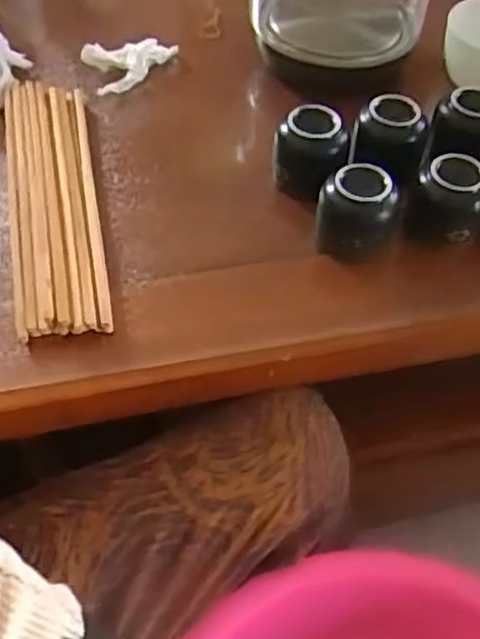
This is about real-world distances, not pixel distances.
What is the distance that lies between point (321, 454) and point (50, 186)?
0.267 meters

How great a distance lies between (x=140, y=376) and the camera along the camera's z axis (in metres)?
0.385

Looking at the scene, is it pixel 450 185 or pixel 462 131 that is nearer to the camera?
pixel 450 185

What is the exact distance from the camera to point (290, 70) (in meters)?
0.559

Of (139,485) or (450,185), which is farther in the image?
(450,185)

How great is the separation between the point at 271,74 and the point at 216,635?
0.456 m

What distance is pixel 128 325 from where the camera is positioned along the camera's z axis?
409 mm

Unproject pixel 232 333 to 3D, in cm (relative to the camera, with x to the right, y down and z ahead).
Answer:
(-0.4, 0.9, 40.3)

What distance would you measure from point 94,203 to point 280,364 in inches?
7.16

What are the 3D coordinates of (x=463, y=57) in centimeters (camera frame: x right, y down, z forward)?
(18.9, -22.1, 55.5)

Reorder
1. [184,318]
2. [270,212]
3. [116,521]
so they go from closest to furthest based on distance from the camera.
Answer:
[116,521], [184,318], [270,212]

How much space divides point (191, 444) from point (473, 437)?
326 mm

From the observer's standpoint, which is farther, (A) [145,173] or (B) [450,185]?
(A) [145,173]

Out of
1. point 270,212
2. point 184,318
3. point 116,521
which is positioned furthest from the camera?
point 270,212

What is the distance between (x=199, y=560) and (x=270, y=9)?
463mm

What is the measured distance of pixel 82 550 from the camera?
1.207ft

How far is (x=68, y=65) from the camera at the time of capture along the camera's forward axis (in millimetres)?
581

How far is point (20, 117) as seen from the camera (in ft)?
1.705

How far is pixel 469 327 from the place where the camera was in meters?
0.420

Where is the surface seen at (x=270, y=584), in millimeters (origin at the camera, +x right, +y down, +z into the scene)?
(21, 180, 430)

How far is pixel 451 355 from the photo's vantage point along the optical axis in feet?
1.398

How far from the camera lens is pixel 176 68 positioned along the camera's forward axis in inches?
23.22

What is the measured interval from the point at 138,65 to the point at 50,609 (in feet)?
1.447
